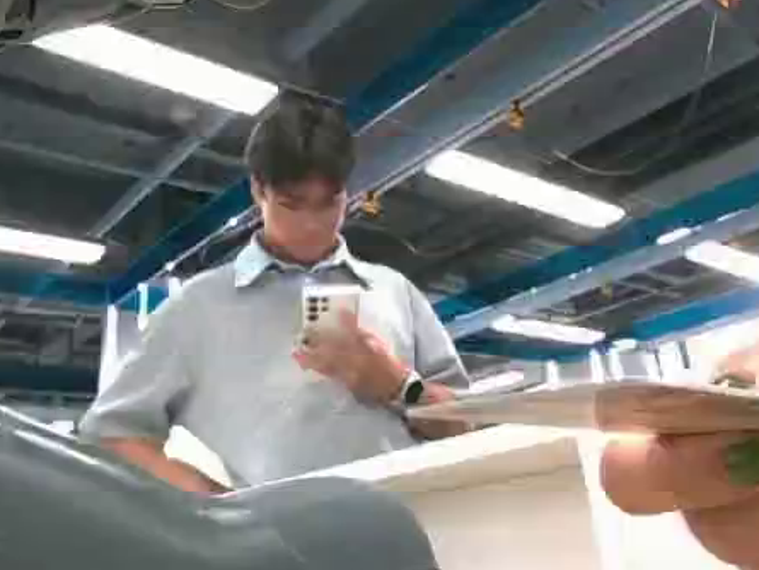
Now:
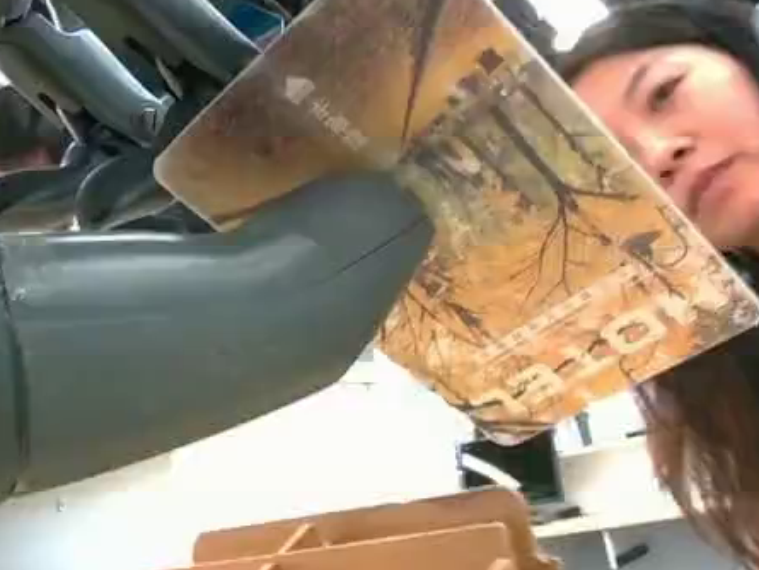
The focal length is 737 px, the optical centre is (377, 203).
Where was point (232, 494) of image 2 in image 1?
[655, 563]
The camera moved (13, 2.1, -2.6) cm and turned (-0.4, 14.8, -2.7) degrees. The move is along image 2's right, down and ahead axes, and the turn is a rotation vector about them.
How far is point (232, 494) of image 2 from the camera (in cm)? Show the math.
Same point in image 1: (655, 563)
Lens distortion: small
Without the rotation = (655, 563) rotated by (0.4, -14.8, 2.7) degrees = (437, 544)
Shift in x = 437 - 232 = 205 px
Pixels from centre = 437 - 377 = 60 px
Depth = (focal length * move right - pixels from centre * move ahead) / shift = (737 * 13 - 60 * (-2.6)) / 205 = (9581 - (-156)) / 205 = 9737 / 205 = 47.5 cm
